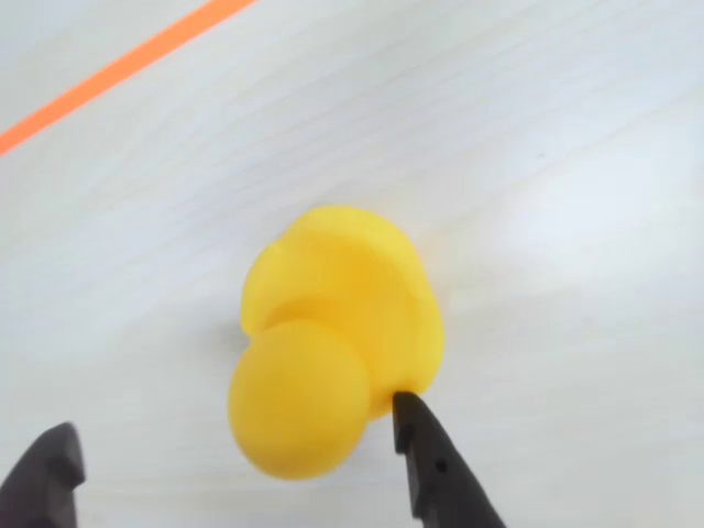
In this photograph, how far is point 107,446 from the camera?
0.623 ft

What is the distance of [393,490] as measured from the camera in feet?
0.479

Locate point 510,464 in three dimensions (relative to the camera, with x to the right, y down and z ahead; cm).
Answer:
(6.4, 5.9, 12.9)

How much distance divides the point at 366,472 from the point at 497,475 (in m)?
0.047

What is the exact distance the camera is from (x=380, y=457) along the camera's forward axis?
0.146m

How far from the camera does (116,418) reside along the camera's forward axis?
0.613 ft

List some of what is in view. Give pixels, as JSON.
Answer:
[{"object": "yellow duck", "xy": [331, 342]}]

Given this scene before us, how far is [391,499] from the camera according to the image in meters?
0.147

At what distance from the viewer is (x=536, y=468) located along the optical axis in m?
0.127

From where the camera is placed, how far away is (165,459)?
7.08 inches

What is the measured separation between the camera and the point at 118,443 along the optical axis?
18.8cm

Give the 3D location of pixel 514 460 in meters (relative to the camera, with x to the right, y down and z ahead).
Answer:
(0.065, 0.058, 0.129)

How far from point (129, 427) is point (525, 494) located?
171mm
